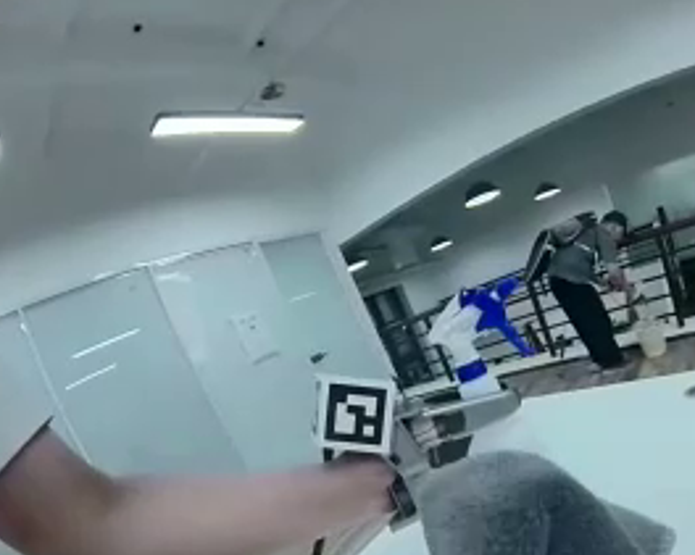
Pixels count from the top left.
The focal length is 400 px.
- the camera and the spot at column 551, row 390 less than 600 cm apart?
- Yes
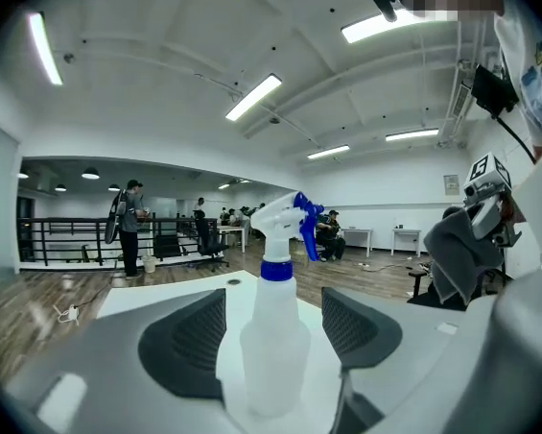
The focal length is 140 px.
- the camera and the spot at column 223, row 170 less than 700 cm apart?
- Yes
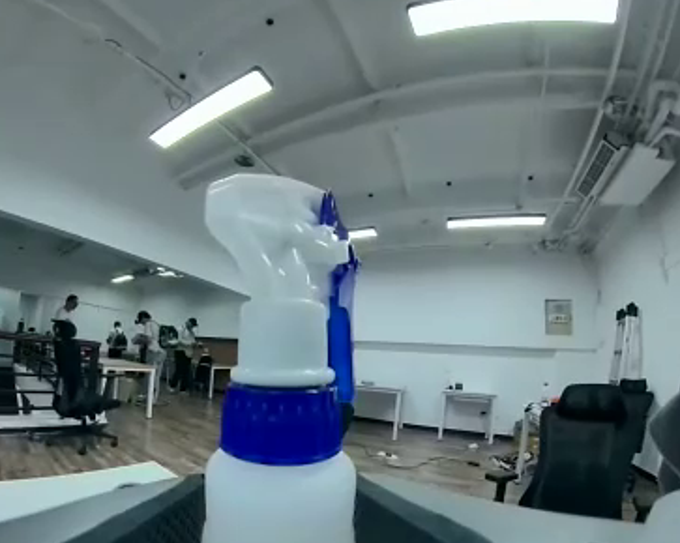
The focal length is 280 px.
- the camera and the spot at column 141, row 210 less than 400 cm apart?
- Yes
